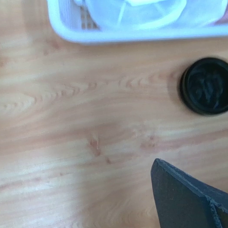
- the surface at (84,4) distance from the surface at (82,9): 0.019 m
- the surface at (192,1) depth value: 0.445 m
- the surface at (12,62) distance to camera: 0.449 m
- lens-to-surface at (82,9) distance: 0.469 m
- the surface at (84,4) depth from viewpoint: 0.451 m
